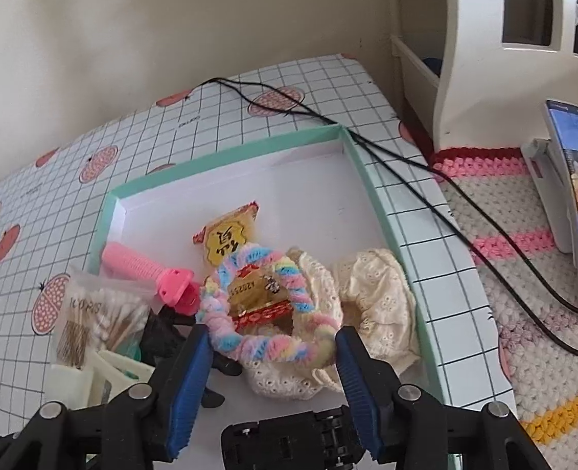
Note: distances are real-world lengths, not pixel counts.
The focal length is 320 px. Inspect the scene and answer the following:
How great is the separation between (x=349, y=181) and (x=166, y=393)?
0.219 m

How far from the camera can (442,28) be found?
0.380m

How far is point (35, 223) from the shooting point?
13.44 inches

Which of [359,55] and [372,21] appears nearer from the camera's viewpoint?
[372,21]

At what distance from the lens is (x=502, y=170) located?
23.6 centimetres

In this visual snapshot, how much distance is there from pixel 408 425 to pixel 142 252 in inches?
9.88

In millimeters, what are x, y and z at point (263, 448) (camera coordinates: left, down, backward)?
(11, 107, -132)

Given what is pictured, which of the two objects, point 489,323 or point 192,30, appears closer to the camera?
point 489,323

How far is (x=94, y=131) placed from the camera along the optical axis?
0.449 m

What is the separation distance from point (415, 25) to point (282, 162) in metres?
0.355

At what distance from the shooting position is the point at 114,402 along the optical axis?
0.216 feet

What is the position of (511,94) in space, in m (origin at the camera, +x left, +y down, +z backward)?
(-0.197, -0.124, -0.206)

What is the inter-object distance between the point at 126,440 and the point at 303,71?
44.1 cm

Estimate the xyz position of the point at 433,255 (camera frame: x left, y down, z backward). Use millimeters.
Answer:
(-102, 14, -206)

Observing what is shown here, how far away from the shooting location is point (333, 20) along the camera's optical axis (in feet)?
1.364

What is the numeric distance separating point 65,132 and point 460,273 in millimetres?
693

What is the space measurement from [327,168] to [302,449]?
0.708ft

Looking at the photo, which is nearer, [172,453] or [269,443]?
[172,453]

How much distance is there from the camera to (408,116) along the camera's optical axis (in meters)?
0.487

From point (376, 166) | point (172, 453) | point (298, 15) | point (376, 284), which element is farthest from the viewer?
point (298, 15)

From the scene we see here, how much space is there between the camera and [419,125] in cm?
44.7

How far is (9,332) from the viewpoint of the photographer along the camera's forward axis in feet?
0.782

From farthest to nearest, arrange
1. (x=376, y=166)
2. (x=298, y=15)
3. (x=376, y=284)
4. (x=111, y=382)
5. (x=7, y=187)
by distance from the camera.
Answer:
(x=7, y=187)
(x=298, y=15)
(x=376, y=166)
(x=376, y=284)
(x=111, y=382)
